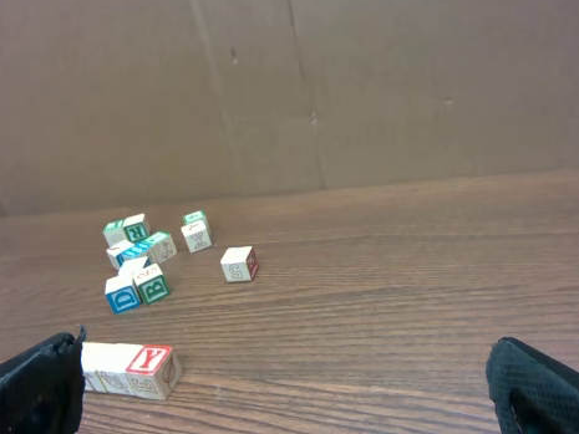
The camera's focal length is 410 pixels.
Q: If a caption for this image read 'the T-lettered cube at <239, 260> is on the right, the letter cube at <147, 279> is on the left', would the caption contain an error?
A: No
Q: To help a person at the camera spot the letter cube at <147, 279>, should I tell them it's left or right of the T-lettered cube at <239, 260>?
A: Left
